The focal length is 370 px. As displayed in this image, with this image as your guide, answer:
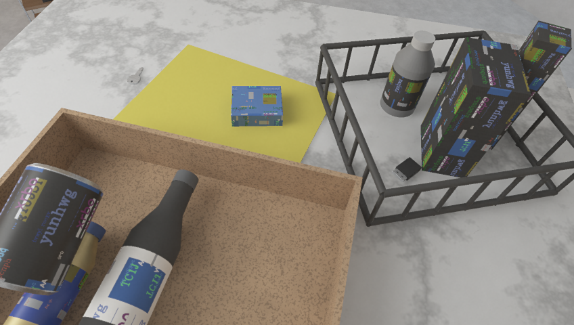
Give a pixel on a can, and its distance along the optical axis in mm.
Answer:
(44, 227), 336 mm

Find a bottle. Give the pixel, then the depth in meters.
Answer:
(143,261), 0.389 meters

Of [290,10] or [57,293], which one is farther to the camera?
[290,10]

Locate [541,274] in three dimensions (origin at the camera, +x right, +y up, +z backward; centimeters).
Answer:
(31.9, -14.0, -46.8)

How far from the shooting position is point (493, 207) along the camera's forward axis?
1.717ft

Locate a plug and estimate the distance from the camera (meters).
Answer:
[407,169], 0.543 meters

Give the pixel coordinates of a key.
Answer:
(135, 77)

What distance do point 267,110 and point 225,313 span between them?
0.971 ft

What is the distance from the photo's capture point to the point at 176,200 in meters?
0.450

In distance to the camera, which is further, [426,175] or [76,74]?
[76,74]

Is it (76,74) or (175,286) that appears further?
(76,74)

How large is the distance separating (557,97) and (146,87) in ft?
2.356

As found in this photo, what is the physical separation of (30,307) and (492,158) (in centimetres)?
62.4

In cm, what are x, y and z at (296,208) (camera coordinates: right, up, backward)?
(1.3, -6.1, -50.3)

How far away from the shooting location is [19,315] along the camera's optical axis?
36.4cm

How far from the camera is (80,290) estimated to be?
0.413m

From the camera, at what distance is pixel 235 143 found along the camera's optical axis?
56.4 centimetres

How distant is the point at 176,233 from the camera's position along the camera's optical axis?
427 millimetres

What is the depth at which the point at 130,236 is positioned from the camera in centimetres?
41.0

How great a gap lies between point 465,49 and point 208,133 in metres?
0.372

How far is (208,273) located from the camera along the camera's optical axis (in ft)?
1.457
